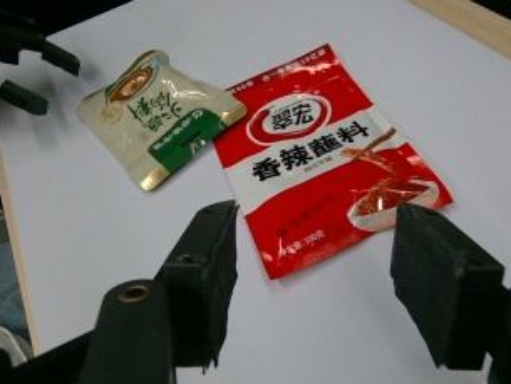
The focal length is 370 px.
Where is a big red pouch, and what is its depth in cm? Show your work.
Pixel: (322, 166)
Edges: (235, 191), (390, 122)
Span in the image = sqrt((390 - 235)^2 + (191 - 122)^2) = 170 px
Actual span ≈ 15.6 cm
Distance from the camera = focal length * actual span / span in the image = 370 * 15.6 / 170 = 34.0 cm
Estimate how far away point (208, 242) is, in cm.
7.8
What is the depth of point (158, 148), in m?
0.361
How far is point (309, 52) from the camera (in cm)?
40.5
